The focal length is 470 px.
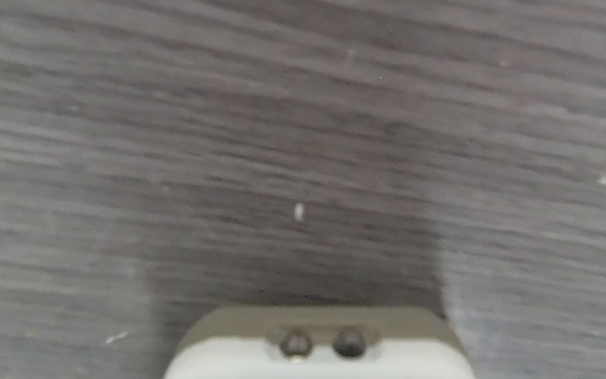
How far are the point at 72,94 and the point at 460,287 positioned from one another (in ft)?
0.25

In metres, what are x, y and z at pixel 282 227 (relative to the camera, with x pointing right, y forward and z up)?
(-0.003, 0.086, -0.006)

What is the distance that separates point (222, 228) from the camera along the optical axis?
8.5 centimetres

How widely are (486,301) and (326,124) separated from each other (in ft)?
0.15

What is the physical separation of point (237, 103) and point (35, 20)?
0.03 meters

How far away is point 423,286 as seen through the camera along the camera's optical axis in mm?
91

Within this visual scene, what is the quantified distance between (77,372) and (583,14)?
0.360ft

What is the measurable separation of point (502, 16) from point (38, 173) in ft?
0.26

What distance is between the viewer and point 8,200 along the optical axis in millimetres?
82

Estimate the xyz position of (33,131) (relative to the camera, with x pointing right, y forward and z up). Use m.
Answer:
(-0.044, 0.078, 0.009)

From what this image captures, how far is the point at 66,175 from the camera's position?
0.264 ft

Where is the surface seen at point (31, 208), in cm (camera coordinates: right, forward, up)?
(-4.7, 8.3, -0.3)

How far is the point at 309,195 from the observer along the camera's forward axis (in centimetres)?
8.3

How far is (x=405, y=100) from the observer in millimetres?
78

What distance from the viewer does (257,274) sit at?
89 mm

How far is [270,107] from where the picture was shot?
3.04 inches

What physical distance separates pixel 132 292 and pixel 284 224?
0.102 feet

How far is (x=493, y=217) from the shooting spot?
0.09 m
